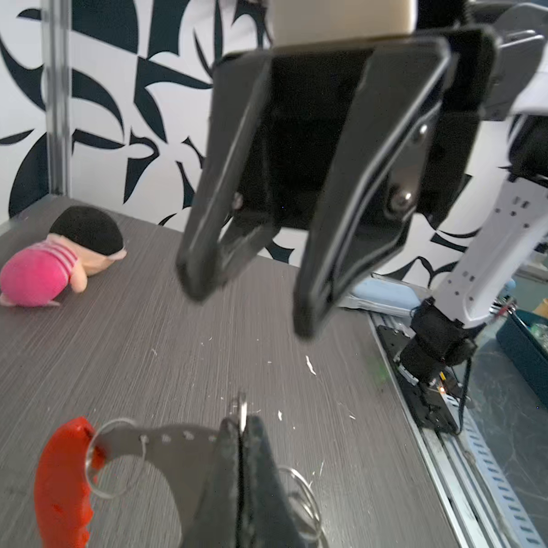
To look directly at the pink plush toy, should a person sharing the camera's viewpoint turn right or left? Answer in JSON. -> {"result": "left"}
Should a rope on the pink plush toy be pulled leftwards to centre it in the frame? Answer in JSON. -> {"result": "no"}
